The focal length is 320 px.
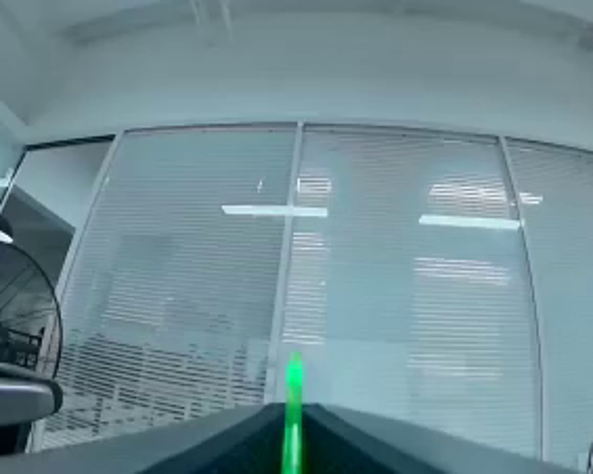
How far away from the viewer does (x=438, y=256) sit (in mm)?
1280

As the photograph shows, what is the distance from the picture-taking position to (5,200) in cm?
168.7

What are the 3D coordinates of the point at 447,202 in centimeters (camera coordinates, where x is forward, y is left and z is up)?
(138.7, -69.6, 16.4)

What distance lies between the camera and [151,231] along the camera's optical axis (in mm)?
1406

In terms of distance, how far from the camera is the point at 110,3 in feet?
6.077

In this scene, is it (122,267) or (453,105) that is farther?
(453,105)

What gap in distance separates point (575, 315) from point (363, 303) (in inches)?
37.99

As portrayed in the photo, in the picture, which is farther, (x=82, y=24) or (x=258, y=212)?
(x=82, y=24)

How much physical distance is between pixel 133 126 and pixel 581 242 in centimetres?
247.7

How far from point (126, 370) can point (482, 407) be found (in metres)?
1.424

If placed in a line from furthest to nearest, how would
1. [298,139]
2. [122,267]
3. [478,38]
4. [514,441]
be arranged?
[478,38] > [298,139] > [122,267] > [514,441]

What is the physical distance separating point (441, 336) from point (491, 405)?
0.339 meters

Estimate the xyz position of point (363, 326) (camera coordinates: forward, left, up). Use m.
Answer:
(1.182, -0.261, -0.343)

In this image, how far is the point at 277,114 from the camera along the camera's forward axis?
164.2 centimetres

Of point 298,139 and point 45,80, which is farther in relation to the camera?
point 45,80

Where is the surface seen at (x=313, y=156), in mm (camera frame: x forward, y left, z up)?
(1534, -83, 397)

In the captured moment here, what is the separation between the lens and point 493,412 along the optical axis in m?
1.000

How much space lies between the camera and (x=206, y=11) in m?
2.040

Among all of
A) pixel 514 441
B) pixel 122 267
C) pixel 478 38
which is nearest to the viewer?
pixel 514 441

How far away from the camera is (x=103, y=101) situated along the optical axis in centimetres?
186.0

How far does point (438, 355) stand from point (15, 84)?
10.854 ft

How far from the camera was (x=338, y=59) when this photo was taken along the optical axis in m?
1.829

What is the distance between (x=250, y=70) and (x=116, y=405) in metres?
1.930
